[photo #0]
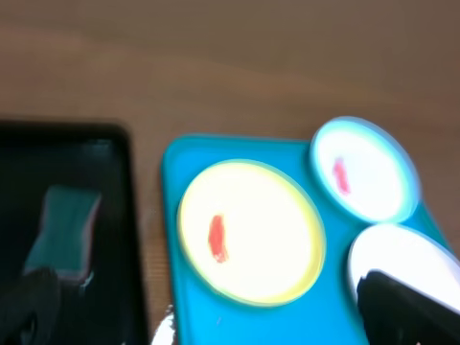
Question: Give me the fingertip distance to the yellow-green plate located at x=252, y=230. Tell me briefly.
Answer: Something like 30.3 cm.

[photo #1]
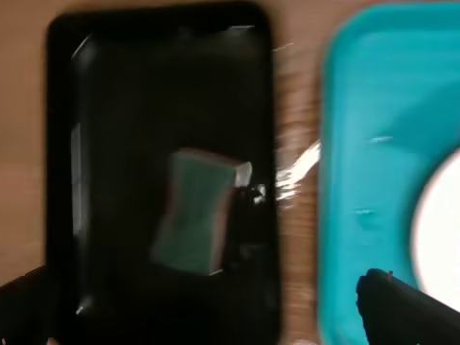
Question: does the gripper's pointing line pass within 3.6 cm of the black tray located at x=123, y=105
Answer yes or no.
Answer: No

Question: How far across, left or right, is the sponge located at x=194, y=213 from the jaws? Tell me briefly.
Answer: 1.3 cm left, approximately.

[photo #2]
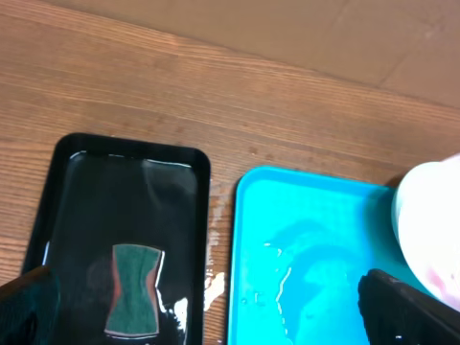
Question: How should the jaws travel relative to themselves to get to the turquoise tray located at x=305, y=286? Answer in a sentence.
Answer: Travel 12.1 cm right, 23.0 cm down and 22.0 cm forward.

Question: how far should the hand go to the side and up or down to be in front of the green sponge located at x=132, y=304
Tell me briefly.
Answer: Just 8.1 cm left and 19.6 cm down.

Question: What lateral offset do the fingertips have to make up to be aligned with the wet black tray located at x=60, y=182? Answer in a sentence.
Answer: It comes to 18.4 cm left.

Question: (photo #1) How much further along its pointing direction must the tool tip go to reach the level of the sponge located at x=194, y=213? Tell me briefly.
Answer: 14.7 cm ahead.

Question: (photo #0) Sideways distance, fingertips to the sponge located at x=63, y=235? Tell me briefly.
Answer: About 14.3 cm left, I think.

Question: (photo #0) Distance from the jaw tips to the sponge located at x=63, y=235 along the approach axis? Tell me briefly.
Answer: Roughly 17.5 cm ahead of the tips.

